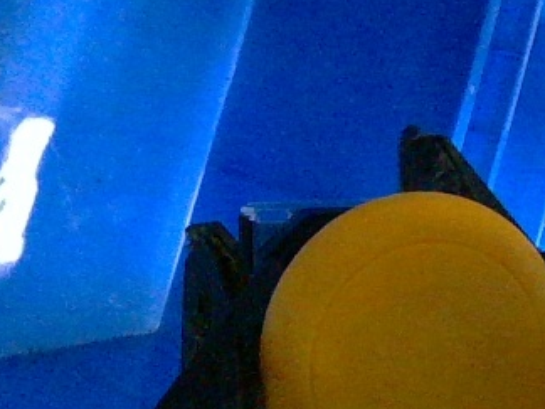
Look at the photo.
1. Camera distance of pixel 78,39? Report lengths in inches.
14.3 inches
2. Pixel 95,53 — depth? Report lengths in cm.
37.5 centimeters
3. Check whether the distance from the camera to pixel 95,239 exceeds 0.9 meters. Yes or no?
no
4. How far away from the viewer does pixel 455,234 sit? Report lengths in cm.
7.7 centimeters
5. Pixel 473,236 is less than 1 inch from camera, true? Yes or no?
no
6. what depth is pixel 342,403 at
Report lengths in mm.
77 millimeters
